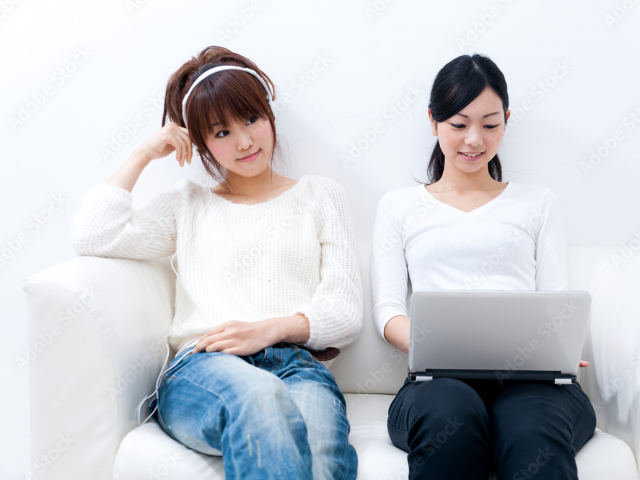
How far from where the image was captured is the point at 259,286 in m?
1.30

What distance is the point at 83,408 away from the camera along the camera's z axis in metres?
1.07

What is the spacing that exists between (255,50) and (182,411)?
1.04 m

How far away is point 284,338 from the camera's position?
121 centimetres

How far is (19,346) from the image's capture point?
1.72 m

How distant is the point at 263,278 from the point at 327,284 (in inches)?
6.1

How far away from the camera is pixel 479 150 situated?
1357 millimetres

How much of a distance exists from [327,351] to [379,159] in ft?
1.98

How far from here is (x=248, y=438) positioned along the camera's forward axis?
90 cm

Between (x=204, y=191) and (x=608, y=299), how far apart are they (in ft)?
3.50

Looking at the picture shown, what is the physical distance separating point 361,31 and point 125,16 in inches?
27.3

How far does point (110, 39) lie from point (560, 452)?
5.15 ft

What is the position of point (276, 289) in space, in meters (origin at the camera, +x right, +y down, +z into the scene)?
(-0.10, 0.12, 1.30)

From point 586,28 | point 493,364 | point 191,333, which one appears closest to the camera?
point 493,364

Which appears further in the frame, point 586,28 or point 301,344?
point 586,28

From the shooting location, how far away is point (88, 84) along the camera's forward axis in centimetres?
163

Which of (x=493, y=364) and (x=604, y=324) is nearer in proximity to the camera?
(x=493, y=364)

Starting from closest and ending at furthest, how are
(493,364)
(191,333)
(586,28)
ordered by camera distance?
(493,364)
(191,333)
(586,28)

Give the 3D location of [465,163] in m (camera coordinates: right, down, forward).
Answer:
(0.37, -0.20, 1.38)

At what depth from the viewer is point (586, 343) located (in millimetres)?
1347

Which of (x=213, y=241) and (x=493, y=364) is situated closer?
(x=493, y=364)

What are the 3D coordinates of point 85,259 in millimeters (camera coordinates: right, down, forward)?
(-523, 44, 1219)

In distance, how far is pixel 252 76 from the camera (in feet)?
4.44
